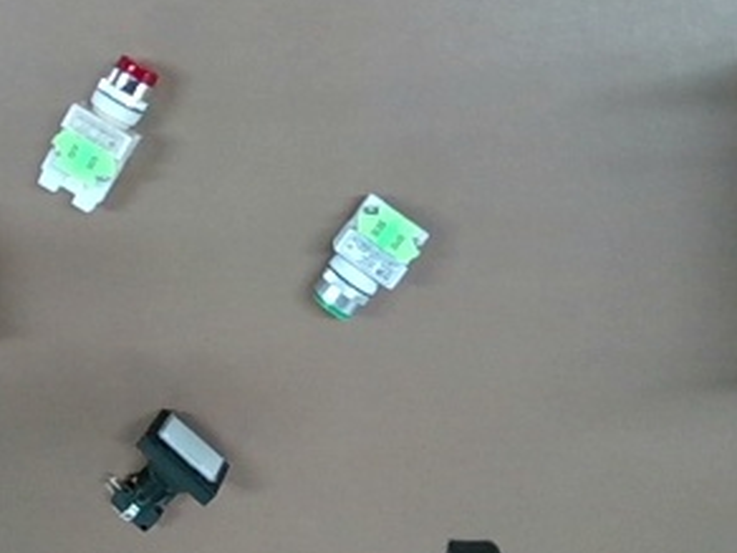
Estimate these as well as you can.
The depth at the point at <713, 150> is 54.2cm.
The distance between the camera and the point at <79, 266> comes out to 53.5cm.
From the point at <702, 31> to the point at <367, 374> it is 25.4cm.
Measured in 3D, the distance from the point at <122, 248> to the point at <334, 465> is 17.1cm.
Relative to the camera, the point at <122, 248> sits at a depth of 53.4cm.
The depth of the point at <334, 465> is 56.7cm.
